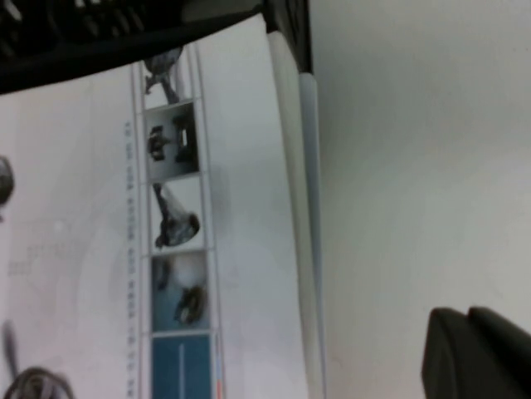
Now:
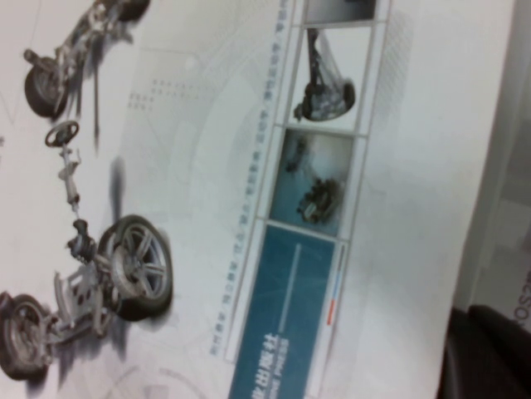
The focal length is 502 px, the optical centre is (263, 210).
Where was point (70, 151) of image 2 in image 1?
out of view
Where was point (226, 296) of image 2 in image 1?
out of view
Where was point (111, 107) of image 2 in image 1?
out of view
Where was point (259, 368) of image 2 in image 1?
out of view
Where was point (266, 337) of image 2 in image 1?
out of view
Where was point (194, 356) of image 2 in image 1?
out of view
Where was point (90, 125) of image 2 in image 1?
out of view
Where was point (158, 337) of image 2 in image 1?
out of view
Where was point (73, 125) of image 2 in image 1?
out of view
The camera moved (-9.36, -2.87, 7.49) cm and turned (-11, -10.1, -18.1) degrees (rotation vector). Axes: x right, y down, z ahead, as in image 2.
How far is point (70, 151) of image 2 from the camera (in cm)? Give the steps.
In image 1: out of view, so can't triangulate
Estimated depth: about 16.9 cm
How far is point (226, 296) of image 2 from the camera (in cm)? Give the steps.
In image 1: out of view, so can't triangulate
Estimated depth: about 13.1 cm
